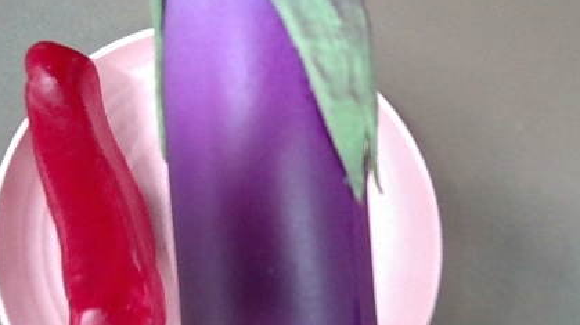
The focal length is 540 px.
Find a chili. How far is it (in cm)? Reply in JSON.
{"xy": [97, 221], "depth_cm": 21.7}
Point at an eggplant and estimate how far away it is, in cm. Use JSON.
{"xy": [269, 277], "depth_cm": 9.2}
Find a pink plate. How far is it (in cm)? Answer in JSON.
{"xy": [409, 235], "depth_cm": 24.5}
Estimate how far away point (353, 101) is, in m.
0.093
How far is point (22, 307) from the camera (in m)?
0.240
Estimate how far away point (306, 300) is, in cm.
9.4
